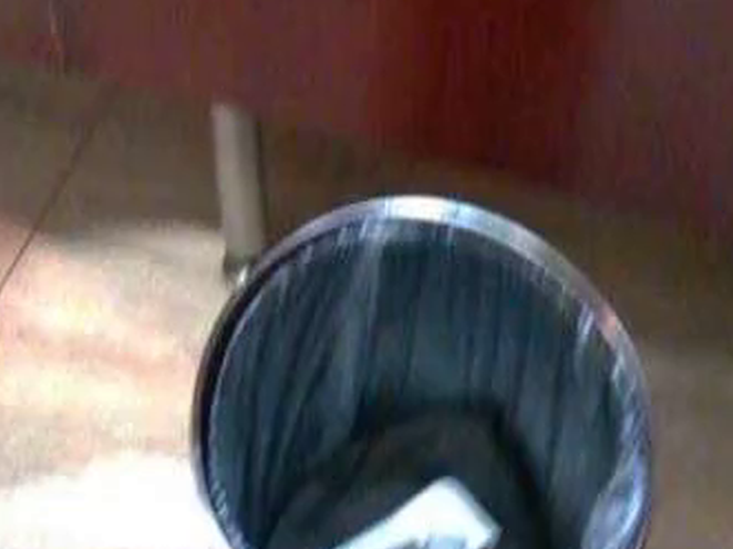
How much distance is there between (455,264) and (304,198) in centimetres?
40.1

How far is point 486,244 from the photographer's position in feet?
1.37

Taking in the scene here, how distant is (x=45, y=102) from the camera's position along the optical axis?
0.87 m

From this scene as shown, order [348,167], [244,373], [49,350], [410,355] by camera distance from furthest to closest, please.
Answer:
1. [348,167]
2. [49,350]
3. [410,355]
4. [244,373]

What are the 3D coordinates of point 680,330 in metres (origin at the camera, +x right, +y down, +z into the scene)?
(0.322, 0.044, 0.735)

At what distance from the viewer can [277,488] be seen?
478 millimetres

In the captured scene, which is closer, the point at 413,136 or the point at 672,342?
the point at 413,136

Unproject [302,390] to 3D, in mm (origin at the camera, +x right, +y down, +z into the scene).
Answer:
(-42, 57, 461)

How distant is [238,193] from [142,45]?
0.18 meters

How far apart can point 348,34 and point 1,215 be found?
0.47 m

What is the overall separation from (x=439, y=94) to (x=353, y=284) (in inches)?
5.27

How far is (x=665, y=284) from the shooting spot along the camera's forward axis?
767 mm

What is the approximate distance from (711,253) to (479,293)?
1.533ft

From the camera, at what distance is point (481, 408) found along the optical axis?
1.640 ft

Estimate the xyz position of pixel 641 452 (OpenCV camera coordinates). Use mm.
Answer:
(128, 62, 330)

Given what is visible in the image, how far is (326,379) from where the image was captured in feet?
1.56

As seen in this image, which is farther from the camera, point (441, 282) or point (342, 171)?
point (342, 171)

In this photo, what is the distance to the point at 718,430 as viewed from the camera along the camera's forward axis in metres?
0.67

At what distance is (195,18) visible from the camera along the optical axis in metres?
0.51

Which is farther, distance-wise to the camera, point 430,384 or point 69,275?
point 69,275

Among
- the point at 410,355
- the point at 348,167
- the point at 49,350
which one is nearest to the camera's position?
the point at 410,355

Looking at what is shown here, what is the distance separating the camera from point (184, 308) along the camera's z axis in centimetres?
71.6

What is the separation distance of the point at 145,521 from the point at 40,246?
0.927 feet
